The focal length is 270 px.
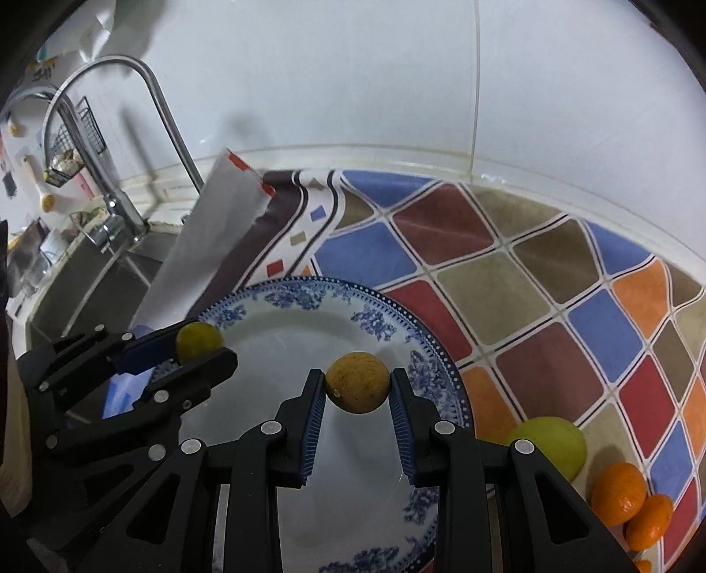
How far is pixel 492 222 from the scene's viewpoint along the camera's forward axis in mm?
198

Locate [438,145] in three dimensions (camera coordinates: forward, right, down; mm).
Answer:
(195, 69, -133)

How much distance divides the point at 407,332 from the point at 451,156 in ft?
0.511

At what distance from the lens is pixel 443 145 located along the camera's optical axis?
193mm

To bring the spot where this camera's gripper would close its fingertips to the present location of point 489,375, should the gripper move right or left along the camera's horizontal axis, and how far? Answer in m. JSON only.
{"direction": "right", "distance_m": 0.080}

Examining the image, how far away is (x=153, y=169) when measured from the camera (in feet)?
1.116

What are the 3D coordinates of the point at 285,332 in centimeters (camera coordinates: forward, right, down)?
(17.9, -4.8, 2.0)

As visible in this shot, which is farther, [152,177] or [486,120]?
[152,177]

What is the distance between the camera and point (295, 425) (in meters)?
0.082

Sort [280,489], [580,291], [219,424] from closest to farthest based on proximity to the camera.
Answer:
[280,489], [219,424], [580,291]

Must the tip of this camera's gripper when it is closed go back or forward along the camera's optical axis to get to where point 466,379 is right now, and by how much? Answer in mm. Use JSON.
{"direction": "forward", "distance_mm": 20}

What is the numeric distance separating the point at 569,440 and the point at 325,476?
0.405 ft

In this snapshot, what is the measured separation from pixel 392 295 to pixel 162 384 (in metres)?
0.154

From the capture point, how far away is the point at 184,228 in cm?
19.1

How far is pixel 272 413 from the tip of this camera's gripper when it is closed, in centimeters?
6.4

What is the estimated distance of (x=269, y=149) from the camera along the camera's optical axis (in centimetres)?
25.3

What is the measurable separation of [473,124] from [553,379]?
195mm

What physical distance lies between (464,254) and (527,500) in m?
0.191

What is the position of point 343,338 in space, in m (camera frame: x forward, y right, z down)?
(0.170, -0.008, 0.022)

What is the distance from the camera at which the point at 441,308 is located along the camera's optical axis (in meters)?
0.181

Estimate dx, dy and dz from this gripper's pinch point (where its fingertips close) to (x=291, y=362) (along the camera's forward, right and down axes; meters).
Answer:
(0.038, -0.043, 0.001)

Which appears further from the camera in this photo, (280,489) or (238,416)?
(238,416)

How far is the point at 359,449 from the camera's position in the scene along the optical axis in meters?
0.131

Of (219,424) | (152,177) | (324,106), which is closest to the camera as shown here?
(219,424)

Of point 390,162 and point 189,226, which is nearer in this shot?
point 189,226

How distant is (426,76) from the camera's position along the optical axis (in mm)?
146

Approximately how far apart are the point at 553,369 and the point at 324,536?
170mm
